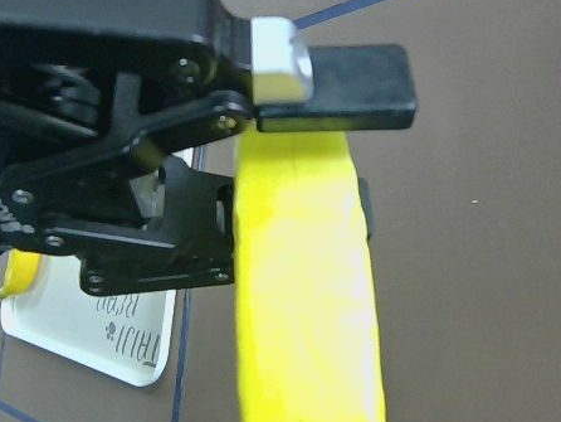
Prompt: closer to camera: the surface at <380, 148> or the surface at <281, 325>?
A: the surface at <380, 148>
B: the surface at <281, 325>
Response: B: the surface at <281, 325>

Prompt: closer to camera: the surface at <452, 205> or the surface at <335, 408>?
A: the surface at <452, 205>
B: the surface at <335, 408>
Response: B: the surface at <335, 408>

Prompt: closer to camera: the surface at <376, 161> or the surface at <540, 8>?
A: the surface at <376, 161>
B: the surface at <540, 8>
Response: B: the surface at <540, 8>

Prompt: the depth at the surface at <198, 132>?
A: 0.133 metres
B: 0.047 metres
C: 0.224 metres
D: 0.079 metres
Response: A: 0.133 metres

